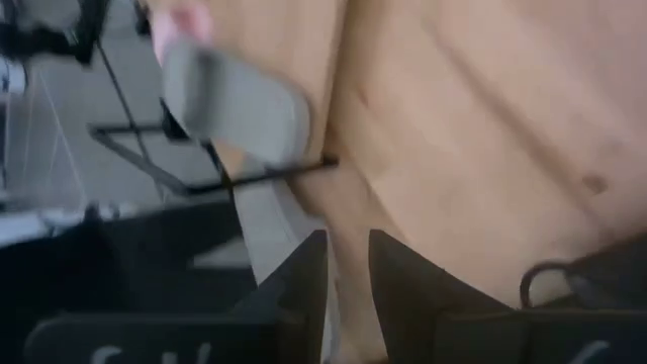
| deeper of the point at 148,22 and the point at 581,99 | point at 148,22 |
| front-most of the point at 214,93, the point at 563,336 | point at 563,336 |
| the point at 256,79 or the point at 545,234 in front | point at 545,234 |
